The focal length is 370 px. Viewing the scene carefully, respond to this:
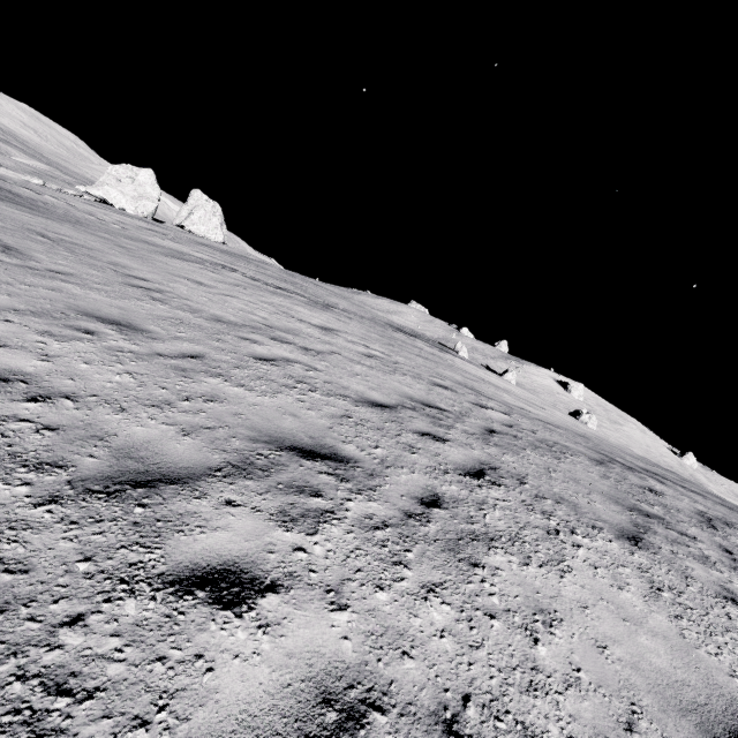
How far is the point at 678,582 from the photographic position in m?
4.25

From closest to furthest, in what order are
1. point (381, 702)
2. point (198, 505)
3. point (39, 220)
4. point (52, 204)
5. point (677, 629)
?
point (381, 702), point (198, 505), point (677, 629), point (39, 220), point (52, 204)

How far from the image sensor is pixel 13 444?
283cm

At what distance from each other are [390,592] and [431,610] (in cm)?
33

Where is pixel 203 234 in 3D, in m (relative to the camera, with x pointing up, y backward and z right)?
(19.42, -53.34, -23.92)

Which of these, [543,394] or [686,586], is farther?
[543,394]

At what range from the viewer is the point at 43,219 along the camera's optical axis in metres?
12.0

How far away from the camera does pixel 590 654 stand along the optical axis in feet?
9.25

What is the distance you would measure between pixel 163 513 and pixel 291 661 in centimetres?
138

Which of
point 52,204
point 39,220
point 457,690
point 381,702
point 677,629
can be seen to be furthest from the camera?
point 52,204

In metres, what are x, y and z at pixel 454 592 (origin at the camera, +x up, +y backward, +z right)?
(-1.78, -2.94, 0.69)

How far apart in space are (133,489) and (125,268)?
358 inches

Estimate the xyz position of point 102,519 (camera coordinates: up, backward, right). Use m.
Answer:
(-1.01, -2.49, -1.80)

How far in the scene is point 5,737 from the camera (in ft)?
4.72

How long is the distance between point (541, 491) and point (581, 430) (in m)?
11.3

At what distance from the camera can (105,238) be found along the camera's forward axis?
12938 millimetres

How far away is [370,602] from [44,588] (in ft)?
6.27

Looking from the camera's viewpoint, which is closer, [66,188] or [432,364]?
[432,364]

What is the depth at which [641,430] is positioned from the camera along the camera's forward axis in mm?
74125

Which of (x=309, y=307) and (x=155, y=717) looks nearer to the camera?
(x=155, y=717)

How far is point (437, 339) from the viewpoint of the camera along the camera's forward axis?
73000 mm

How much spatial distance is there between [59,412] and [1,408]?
0.38m

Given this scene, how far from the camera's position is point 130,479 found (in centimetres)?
291
